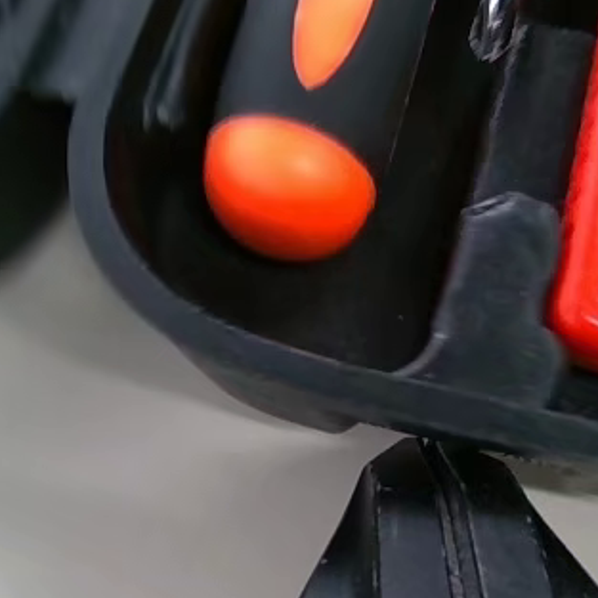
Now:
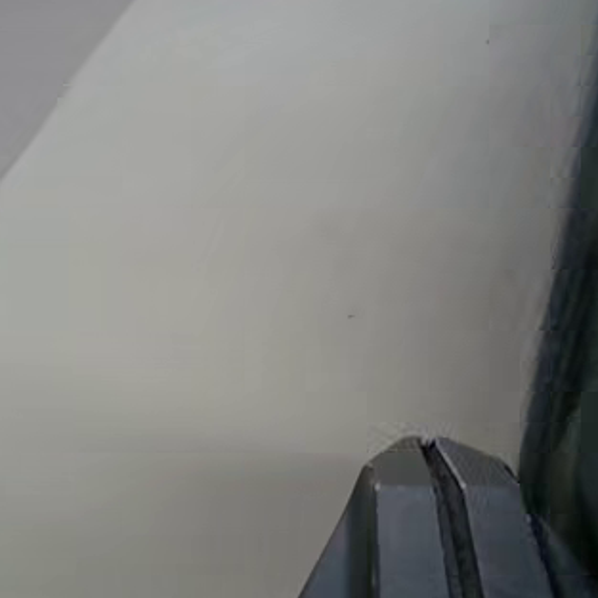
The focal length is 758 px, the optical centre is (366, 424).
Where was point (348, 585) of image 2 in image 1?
on the gripper
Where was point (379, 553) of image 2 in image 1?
on the gripper
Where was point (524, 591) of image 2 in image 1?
on the gripper
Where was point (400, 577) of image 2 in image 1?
on the gripper
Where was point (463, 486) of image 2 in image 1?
on the gripper
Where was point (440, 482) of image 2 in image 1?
on the gripper
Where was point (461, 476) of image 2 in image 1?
on the gripper
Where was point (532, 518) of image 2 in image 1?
on the gripper
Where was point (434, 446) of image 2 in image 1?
on the gripper
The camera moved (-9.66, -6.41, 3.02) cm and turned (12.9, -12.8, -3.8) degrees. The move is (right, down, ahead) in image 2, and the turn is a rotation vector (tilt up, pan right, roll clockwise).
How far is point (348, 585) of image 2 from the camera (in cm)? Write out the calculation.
Match in image 1: it moves with the camera, so can't triangulate
Depth by eye ≈ 6.8 cm
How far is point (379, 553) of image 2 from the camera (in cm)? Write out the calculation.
Match in image 1: it moves with the camera, so can't triangulate
Depth by eye ≈ 6.7 cm
